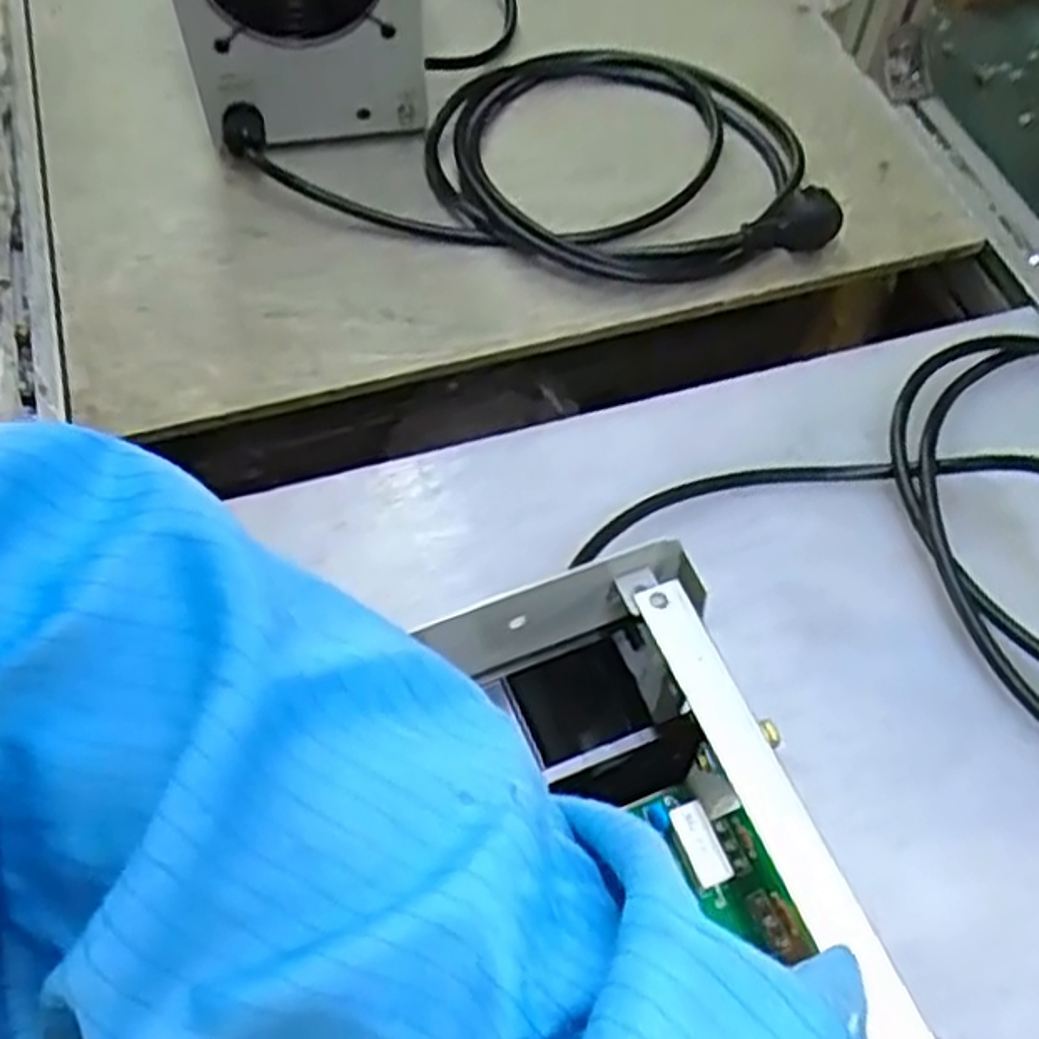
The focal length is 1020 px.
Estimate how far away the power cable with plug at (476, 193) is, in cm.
71.2
